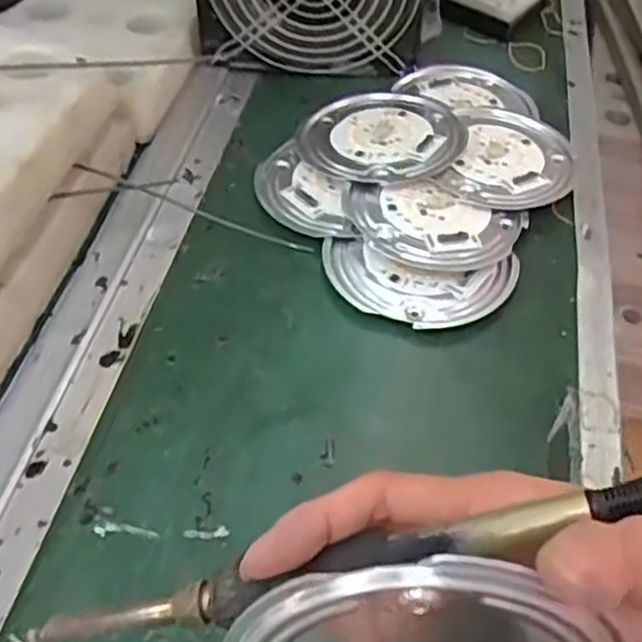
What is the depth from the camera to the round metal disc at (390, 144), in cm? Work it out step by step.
Edge pixels: (295, 138), (466, 138)
True size across the view ≈ 10.9 cm
Size in pixels = 466 − 295 = 171 px
Focal length ≈ 720 px
Depth = focal length × true size ÷ size in pixels = 720 × 10.9 ÷ 171 = 45.9 cm
